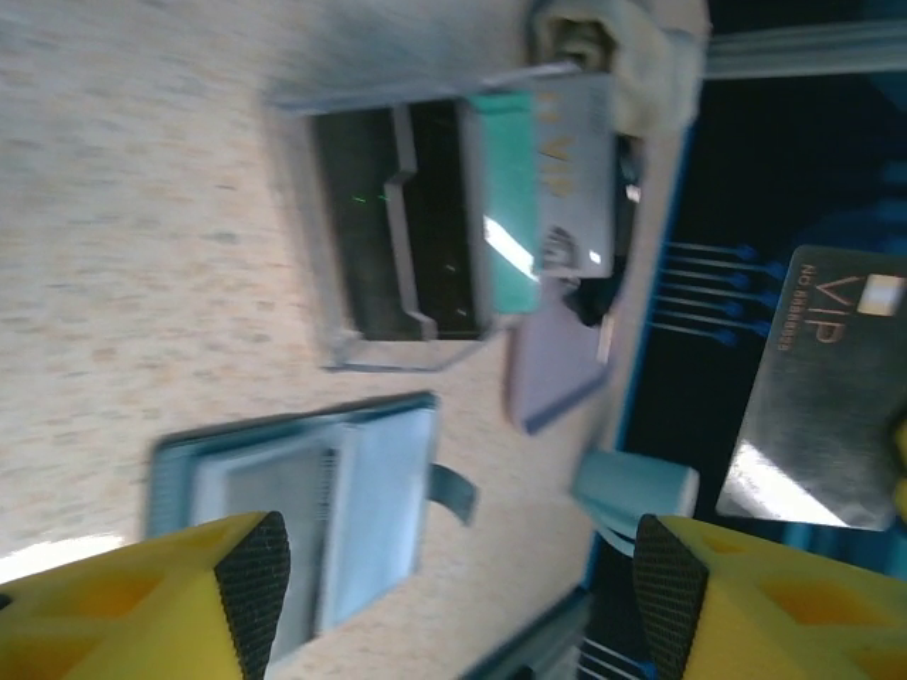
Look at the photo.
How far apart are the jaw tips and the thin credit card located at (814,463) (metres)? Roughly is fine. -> I'd put it at 0.13 meters.
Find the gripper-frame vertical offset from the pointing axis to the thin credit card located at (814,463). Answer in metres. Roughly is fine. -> Move 0.04 meters down.
